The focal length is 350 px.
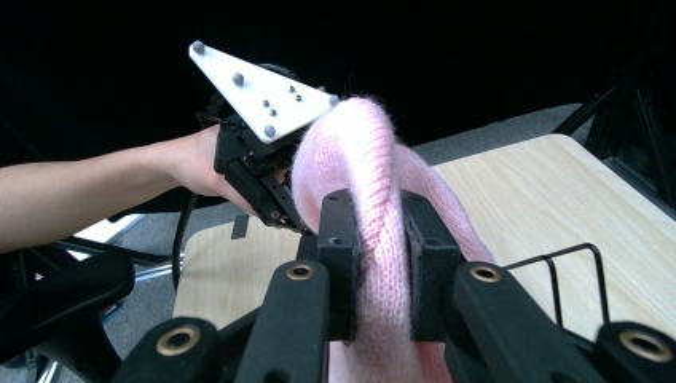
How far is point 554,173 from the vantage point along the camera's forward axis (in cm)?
47.5

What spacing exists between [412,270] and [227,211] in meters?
1.499

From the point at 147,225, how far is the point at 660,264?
1.726 metres

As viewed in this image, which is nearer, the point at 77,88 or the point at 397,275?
the point at 397,275

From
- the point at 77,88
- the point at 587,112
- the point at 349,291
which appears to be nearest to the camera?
the point at 349,291

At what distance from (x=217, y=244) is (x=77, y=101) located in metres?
0.774

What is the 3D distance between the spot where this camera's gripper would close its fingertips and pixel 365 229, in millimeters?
27

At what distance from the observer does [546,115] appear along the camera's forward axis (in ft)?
4.832

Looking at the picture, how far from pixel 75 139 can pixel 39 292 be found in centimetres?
76.7

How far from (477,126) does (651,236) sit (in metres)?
0.967

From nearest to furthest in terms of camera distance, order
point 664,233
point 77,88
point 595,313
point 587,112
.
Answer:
point 595,313 → point 664,233 → point 77,88 → point 587,112

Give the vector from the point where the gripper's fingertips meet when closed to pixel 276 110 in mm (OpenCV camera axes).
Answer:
(-45, -54, 91)

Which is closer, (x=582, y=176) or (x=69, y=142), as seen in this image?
(x=582, y=176)

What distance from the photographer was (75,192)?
0.329 m

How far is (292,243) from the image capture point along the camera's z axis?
0.478 m

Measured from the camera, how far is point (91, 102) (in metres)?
0.959

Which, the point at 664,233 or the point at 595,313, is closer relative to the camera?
the point at 595,313

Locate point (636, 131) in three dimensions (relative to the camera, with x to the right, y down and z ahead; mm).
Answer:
(1064, -212, 1222)

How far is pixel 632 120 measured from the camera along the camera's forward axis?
120.5 cm

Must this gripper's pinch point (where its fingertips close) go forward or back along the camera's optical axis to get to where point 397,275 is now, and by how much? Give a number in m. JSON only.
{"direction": "back", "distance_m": 0.032}

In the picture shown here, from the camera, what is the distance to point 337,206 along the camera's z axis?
9.3 cm

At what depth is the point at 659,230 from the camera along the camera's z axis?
0.385 m

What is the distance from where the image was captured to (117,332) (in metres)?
1.237

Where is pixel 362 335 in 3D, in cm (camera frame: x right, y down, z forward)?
(0.6, 3.4, 8.1)

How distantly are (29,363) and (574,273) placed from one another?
162.1 centimetres

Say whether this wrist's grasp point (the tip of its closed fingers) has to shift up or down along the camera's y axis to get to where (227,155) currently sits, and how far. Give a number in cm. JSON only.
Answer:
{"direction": "up", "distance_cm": 3.1}

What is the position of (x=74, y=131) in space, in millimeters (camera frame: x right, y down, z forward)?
(-771, -174, 1007)
